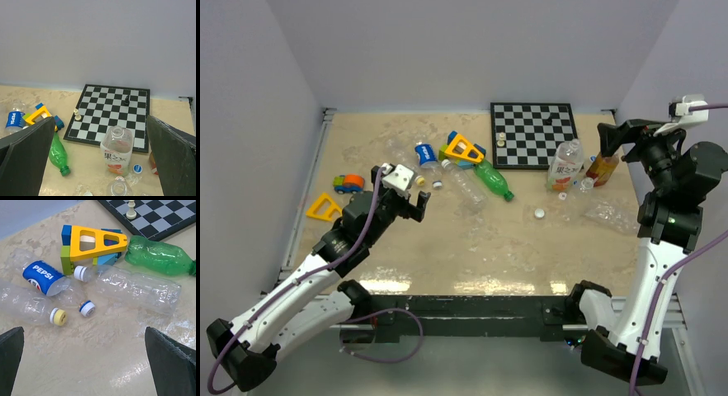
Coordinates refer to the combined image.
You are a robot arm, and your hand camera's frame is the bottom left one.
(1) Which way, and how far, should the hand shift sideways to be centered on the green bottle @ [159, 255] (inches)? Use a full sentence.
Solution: The sideways correction needed to align the end effector with the green bottle @ [159, 255] is 5.5 in right.
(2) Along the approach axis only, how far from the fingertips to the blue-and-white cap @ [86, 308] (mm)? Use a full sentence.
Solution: Projected onto the approach axis, the distance from the fingertips to the blue-and-white cap @ [86, 308] comes to 172 mm.
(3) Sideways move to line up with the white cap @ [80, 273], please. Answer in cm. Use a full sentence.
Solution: The left/right gap between the gripper fingers and the white cap @ [80, 273] measures 2.0 cm left.
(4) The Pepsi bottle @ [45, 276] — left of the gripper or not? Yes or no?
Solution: yes
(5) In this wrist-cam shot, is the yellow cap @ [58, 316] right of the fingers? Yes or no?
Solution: no
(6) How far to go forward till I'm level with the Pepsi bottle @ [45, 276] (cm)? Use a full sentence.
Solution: The approach depth from the fingertips to the Pepsi bottle @ [45, 276] is about 23.4 cm.
